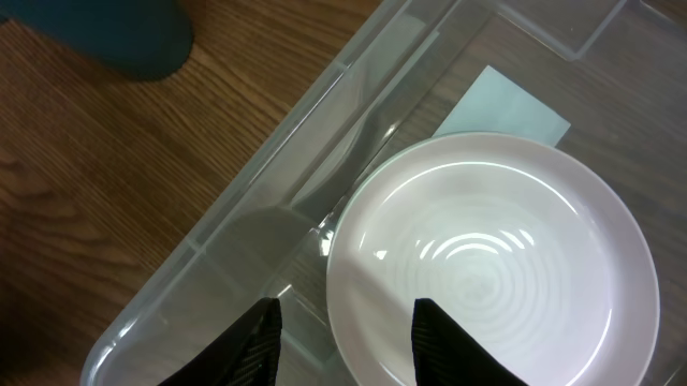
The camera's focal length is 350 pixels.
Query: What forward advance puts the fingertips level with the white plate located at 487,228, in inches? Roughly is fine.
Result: Something like 5 in.
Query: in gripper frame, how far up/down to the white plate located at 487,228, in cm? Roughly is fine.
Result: Move the gripper 5 cm down.
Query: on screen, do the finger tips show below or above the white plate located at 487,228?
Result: The finger tips appear below the white plate located at 487,228 in the photo.
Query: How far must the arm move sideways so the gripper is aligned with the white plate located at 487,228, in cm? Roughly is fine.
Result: From here, 10 cm to the right.
